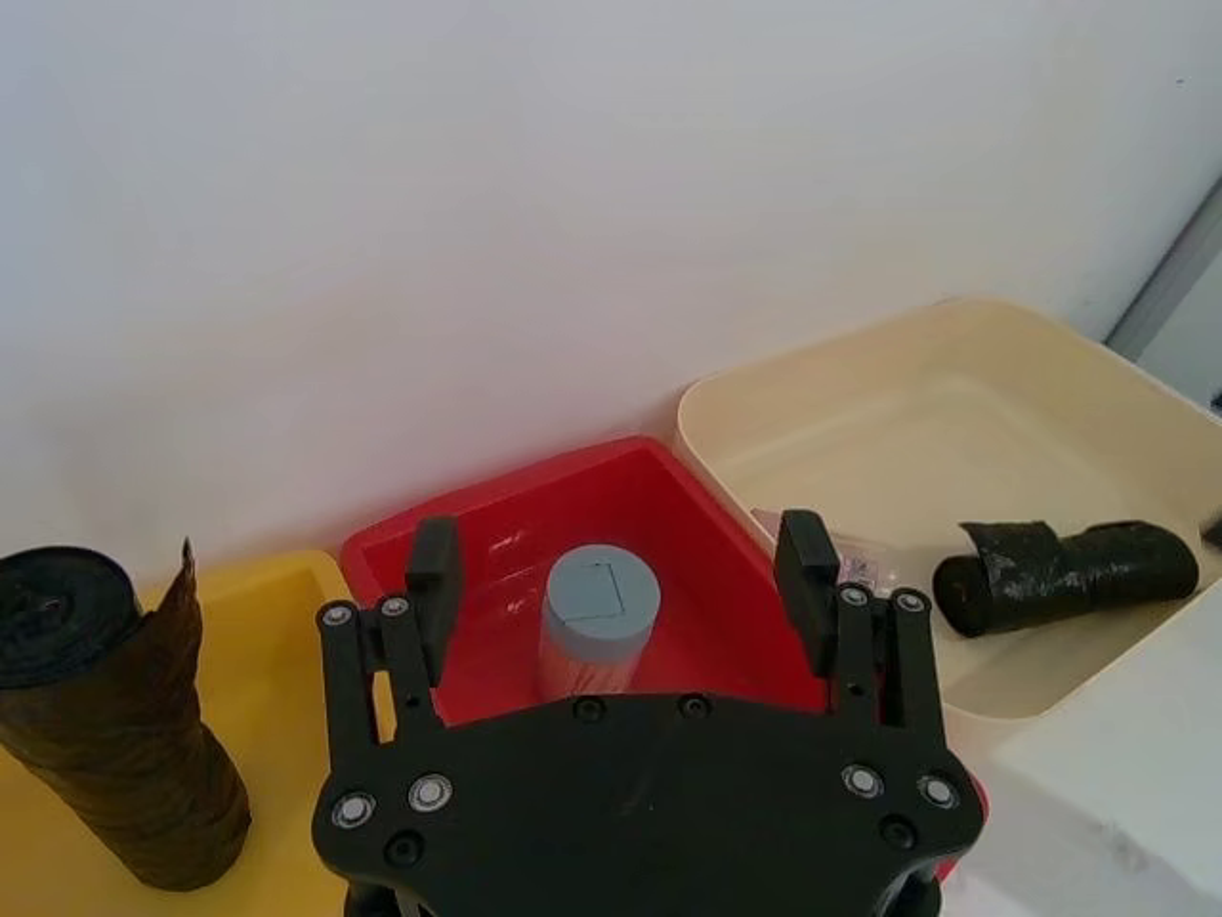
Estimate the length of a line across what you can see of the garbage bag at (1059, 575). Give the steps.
Real size ~ 16.3 cm
Endpoints: (933, 582), (1199, 569)
Size in pixels = sqrt((1199 - 933)**2 + (582 - 569)**2) = 266 px
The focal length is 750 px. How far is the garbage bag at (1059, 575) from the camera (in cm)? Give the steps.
Depth = focal length * real size / size in pixels = 750 * 16.3 / 266 = 46.0 cm
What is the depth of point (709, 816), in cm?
10.0
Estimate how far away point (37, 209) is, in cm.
22.0
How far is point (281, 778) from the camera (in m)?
0.333
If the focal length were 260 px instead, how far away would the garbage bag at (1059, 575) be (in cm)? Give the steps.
Depth = focal length * real size / size in pixels = 260 * 16.3 / 266 = 15.9 cm
